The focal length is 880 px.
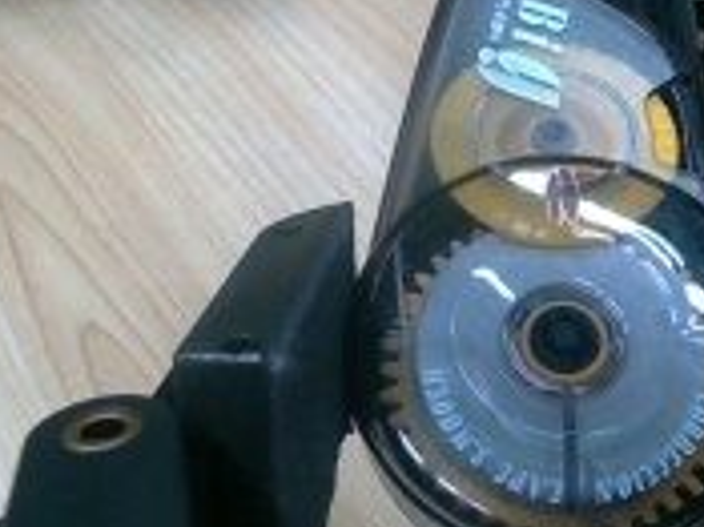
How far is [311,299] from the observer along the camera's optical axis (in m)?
0.084

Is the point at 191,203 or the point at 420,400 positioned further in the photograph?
the point at 191,203

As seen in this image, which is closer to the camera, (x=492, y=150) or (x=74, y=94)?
(x=492, y=150)

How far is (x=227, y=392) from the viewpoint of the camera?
7.4 cm

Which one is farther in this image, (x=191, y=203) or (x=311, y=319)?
(x=191, y=203)

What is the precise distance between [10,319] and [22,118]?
65 millimetres

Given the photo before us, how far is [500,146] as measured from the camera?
0.100 meters

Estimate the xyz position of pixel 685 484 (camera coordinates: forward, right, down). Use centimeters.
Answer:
(8.3, 3.3, 2.2)

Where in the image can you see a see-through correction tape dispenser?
[561,339]

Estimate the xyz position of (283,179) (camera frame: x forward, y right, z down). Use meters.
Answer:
(0.246, -0.018, -0.023)

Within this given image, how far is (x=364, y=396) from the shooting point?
9.3 cm

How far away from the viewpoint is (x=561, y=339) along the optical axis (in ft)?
0.286

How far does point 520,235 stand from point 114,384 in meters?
0.145

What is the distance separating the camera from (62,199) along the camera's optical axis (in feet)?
0.793

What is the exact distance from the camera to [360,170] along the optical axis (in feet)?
0.814

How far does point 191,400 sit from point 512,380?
32 millimetres

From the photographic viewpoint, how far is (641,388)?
0.279ft
